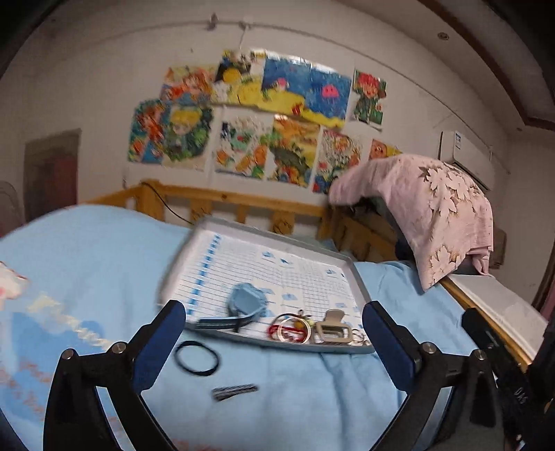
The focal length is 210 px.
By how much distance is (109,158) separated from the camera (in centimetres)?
93.6

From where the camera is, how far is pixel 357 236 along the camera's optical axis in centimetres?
96.7

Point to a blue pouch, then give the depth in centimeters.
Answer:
(246, 300), 28.0 centimeters

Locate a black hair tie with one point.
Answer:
[197, 358]

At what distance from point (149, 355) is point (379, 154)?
136.6cm

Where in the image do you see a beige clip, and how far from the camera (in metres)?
(331, 329), 0.289 metres

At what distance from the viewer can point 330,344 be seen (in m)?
0.270

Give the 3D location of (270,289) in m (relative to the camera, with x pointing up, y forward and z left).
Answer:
(-0.082, 0.358, 0.007)

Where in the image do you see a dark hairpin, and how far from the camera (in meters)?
(236, 391), 0.199 meters

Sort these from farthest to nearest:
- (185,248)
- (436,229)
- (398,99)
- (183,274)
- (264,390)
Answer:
(398,99), (436,229), (185,248), (183,274), (264,390)

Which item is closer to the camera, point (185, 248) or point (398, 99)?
point (185, 248)

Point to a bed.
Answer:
[86, 250]

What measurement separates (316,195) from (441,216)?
78.9 centimetres

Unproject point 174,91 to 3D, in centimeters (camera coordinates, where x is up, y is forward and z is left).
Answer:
(82.2, 85.9, 54.7)

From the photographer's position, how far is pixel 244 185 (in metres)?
1.105

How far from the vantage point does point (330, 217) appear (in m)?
1.152

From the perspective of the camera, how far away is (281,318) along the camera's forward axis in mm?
313

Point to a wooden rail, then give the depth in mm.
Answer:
[242, 201], 1090 mm

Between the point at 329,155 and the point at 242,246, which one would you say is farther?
the point at 329,155

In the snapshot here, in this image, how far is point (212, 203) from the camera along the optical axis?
1089 mm

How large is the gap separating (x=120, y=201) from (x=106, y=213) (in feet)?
1.818

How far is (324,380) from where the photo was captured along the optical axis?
9.22 inches

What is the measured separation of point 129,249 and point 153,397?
231 mm
